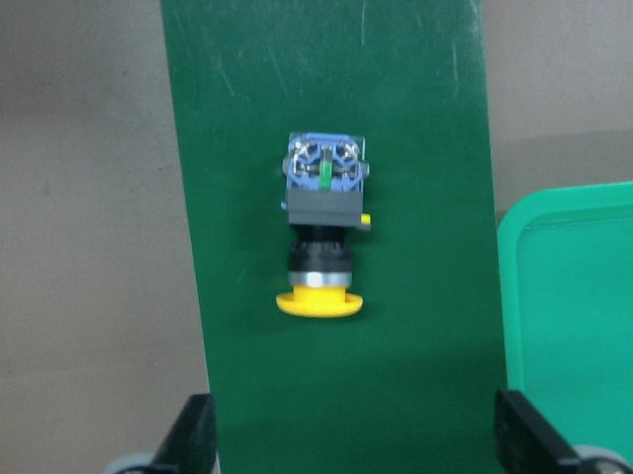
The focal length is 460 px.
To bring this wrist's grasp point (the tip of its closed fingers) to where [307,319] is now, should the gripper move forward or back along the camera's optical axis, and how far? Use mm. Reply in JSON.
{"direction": "forward", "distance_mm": 60}

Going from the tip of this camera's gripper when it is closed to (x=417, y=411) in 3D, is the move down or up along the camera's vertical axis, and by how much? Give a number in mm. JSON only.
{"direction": "down", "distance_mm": 29}

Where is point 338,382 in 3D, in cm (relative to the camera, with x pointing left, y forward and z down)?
(-1.0, 22.3, 7.1)

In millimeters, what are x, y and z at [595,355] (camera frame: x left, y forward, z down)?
(-187, 308, 80)

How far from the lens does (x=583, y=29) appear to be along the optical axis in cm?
29.5

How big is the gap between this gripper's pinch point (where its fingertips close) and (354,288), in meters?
0.069

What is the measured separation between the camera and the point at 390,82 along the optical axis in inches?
8.50

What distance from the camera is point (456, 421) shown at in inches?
9.04

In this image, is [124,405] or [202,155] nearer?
[202,155]

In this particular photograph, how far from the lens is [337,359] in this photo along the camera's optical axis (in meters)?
0.223

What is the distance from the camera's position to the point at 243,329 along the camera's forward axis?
21.8cm

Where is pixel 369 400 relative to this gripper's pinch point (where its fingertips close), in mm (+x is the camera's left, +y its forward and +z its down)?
(-13, 65, 23)

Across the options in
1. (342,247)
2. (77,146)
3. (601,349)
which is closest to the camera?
(342,247)

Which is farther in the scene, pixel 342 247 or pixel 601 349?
pixel 601 349

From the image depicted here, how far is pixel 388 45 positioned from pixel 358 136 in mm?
45

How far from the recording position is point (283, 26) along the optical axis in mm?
210

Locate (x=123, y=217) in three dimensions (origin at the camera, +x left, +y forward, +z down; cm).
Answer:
(12.0, 28.1, -1.2)

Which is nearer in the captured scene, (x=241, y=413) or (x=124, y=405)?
(x=241, y=413)

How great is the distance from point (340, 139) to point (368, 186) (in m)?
0.028

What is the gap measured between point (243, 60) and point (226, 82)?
0.042 ft

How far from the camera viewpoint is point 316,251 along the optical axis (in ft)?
0.663

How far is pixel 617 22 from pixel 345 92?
0.212 m

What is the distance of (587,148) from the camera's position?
0.300m

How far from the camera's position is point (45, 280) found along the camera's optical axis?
281 millimetres

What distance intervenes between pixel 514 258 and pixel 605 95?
131 millimetres

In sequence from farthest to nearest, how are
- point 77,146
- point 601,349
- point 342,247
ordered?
point 601,349
point 77,146
point 342,247

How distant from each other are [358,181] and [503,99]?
151 millimetres
